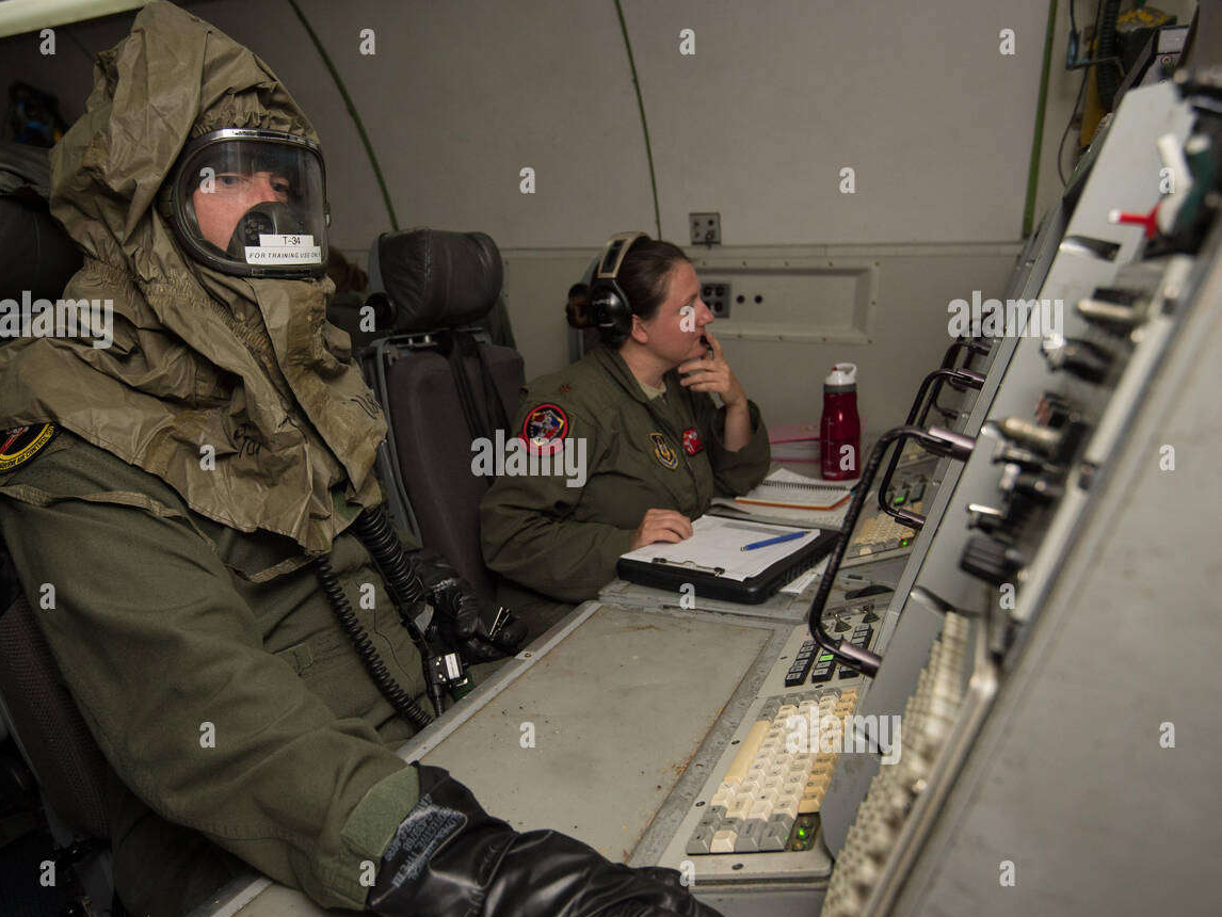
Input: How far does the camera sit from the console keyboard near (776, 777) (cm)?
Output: About 109.0 cm.
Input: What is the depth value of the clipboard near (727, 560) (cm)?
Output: I'd estimate 167.0 cm.
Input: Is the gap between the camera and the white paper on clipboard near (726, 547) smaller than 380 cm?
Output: yep
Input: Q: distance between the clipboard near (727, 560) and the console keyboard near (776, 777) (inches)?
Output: I get 24.2 in.
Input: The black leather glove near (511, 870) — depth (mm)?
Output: It's roughly 1010 mm from the lens.
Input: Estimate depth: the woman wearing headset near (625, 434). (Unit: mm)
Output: Looks like 2062 mm.
